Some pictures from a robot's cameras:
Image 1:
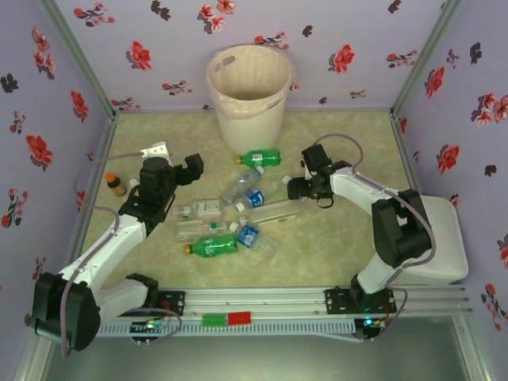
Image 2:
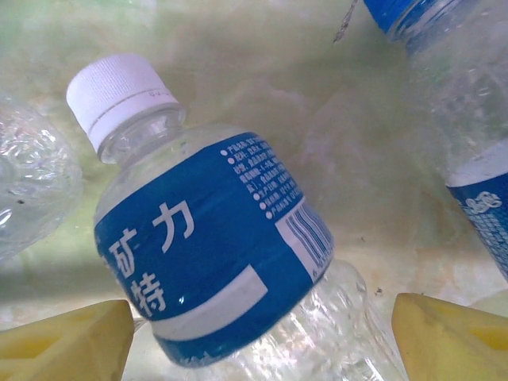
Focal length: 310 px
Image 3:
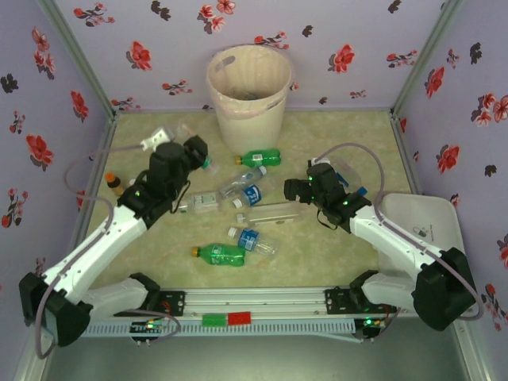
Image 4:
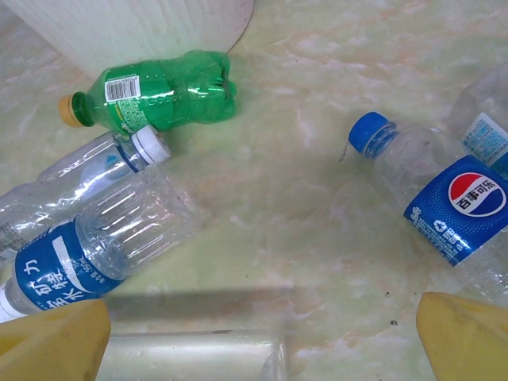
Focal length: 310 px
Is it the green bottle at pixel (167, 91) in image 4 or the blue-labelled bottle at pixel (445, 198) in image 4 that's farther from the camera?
the green bottle

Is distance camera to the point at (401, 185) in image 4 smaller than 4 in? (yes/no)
no

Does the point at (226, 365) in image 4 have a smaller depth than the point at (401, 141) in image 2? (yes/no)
no

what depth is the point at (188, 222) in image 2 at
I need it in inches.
about 2.8 in

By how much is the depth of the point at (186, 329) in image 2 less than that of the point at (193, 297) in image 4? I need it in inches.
6.4 in

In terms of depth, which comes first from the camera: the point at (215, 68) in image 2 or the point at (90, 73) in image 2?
the point at (90, 73) in image 2

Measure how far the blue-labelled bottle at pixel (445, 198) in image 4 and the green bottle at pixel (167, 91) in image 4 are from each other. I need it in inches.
about 8.3 in

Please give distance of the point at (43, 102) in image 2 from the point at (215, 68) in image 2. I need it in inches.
about 3.3 in

